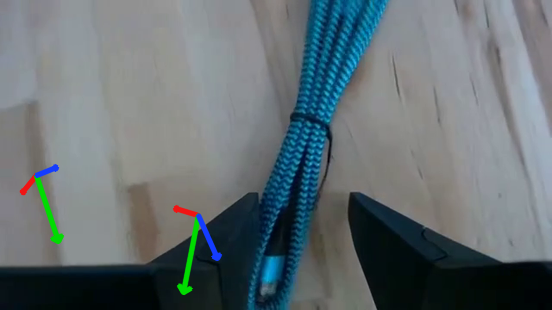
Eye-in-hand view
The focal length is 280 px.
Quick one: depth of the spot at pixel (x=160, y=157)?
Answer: The distance from the camera to the spot at pixel (x=160, y=157) is 13.3 cm.
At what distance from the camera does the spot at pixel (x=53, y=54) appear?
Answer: In camera coordinates, the spot at pixel (x=53, y=54) has a depth of 14.9 cm.
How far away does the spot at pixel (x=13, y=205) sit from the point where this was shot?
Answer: The spot at pixel (x=13, y=205) has a depth from the camera of 15.1 cm.
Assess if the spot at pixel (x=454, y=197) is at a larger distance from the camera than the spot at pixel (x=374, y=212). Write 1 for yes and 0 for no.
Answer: 1
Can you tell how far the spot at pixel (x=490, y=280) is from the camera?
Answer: The estimated depth of the spot at pixel (x=490, y=280) from the camera is 4.3 cm.
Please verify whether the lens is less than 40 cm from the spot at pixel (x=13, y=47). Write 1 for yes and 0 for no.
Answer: 1
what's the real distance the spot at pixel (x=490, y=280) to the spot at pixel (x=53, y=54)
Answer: From the spot at pixel (x=490, y=280) to the spot at pixel (x=53, y=54) it is 20.2 cm.
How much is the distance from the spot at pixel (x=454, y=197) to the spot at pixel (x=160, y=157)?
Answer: The spot at pixel (x=454, y=197) and the spot at pixel (x=160, y=157) are 12.7 cm apart.
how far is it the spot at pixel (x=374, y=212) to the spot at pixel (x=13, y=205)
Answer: The spot at pixel (x=374, y=212) and the spot at pixel (x=13, y=205) are 18.7 cm apart.
